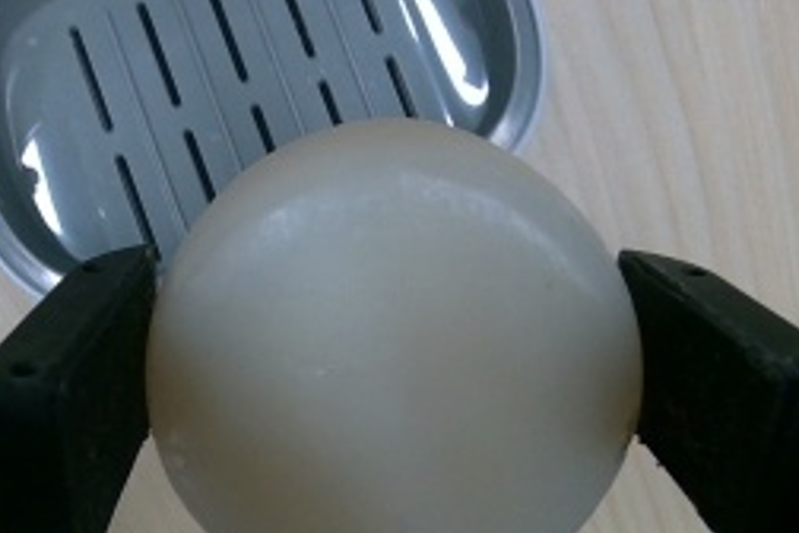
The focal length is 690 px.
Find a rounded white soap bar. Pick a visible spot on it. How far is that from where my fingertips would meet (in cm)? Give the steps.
Where the fingertips would meet: pixel (379, 290), depth ~ 11.2 cm
Rounded white soap bar: pixel (394, 337), depth ~ 7.6 cm
Ahead = object depth - fingertip depth = 7.6 - 11.2 = -3.6 cm
Right of the fingertips ~ -0.1 cm
Down from the fingertips ~ 0.3 cm
Distance = sqrt(ahead**2 + right**2 + down**2) = sqrt((-3.6)**2 + (-0.1)**2 + 0.3**2) = 3.6 cm
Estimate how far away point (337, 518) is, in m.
0.081
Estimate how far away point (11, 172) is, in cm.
18.8
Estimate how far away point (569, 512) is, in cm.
8.2
